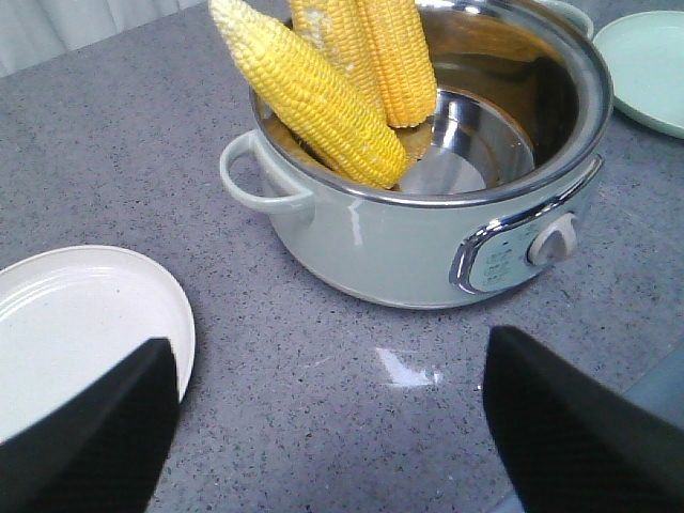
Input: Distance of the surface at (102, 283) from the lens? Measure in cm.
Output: around 42.2cm
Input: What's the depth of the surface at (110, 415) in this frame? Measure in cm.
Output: around 8.5cm
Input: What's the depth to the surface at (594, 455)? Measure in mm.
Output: around 75mm
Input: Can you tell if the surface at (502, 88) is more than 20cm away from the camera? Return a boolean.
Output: true
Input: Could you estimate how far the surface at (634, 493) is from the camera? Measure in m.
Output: around 0.065m
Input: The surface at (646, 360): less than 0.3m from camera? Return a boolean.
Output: false
